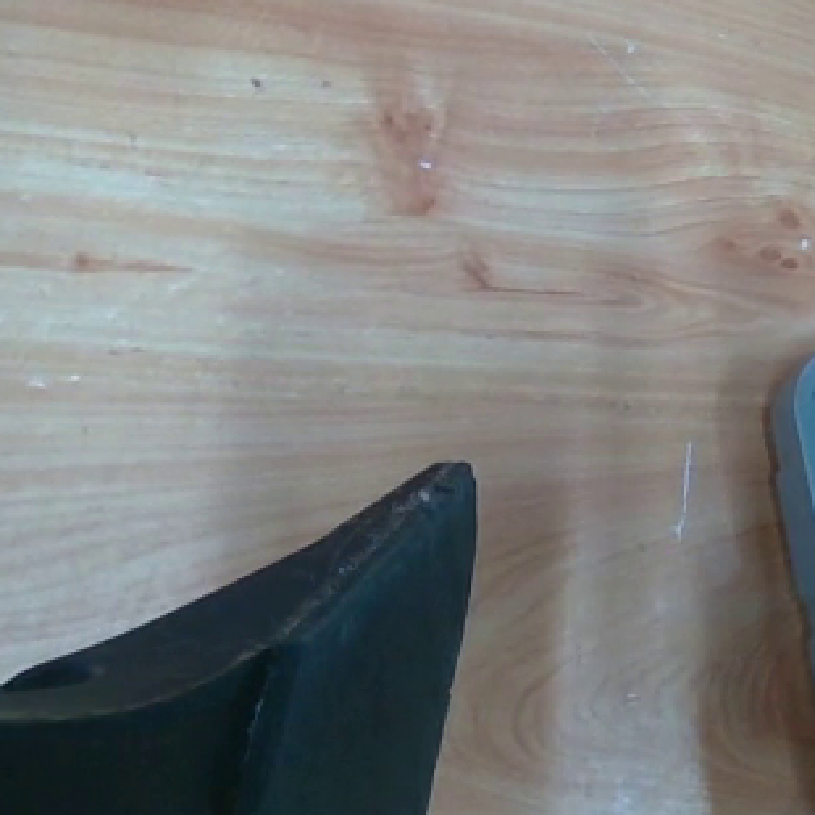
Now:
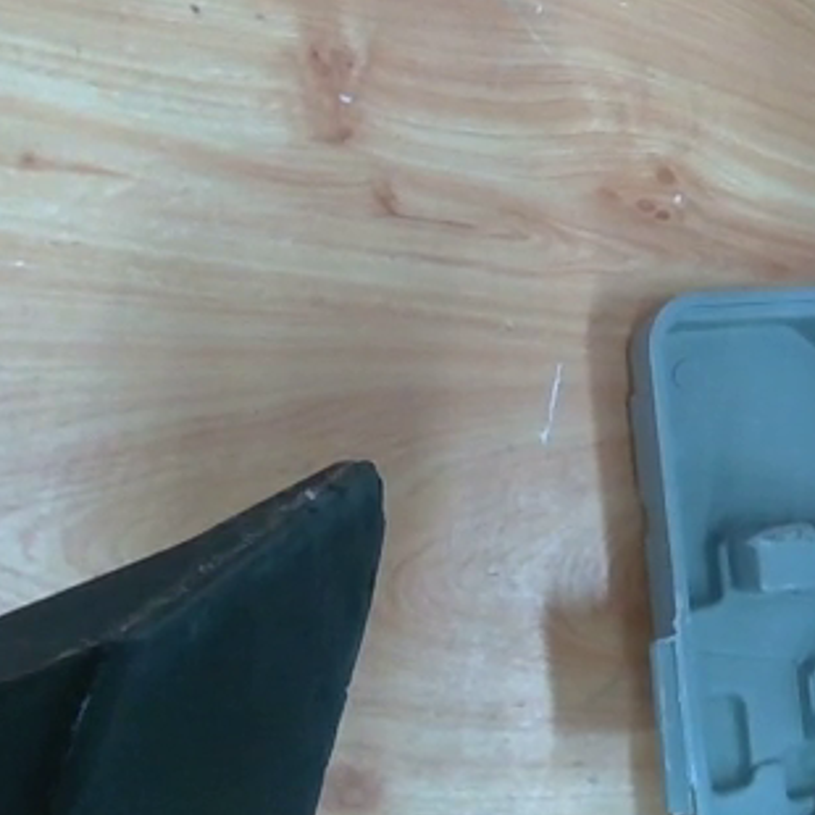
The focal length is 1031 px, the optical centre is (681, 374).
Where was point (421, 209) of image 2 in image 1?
[518, 279]
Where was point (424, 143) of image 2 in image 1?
[516, 206]
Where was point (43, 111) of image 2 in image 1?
[96, 207]
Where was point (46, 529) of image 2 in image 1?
hidden
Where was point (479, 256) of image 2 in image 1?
[587, 327]
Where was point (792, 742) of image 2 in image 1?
out of view
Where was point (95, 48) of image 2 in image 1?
[151, 134]
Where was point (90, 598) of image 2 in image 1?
on the gripper
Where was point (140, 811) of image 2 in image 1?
on the gripper
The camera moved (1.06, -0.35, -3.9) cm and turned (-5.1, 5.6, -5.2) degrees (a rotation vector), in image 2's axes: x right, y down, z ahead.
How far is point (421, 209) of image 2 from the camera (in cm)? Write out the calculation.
Same point in image 1: (518, 279)
Lens distortion: small
With the camera's turn undone = (518, 279) rotated by (5.1, -5.6, 5.2) degrees = (424, 163)
Disparity in y = 163 - 209 = -46 px
Pixels from centre = 163 - 374 = -211 px
Depth = (focal length × move down - pixels from centre × move ahead) / disparity = (1031 × (-0.35) - (-211) × (-3.9)) / (-46) = (-360.85 - 822.9) / (-46) = -1183.75 / (-46) = 25.7 cm
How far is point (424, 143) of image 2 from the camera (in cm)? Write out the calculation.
Same point in image 1: (516, 206)
Lens distortion: small
With the camera's turn undone = (516, 206) rotated by (5.1, -5.6, 5.2) degrees = (427, 86)
Disparity in y = 86 - 143 = -57 px
Pixels from centre = 86 - 374 = -288 px
Depth = (focal length × move down - pixels from centre × move ahead) / disparity = (1031 × (-0.35) - (-288) × (-3.9)) / (-57) = (-360.85 - 1123.2) / (-57) = -1484.05 / (-57) = 26.0 cm
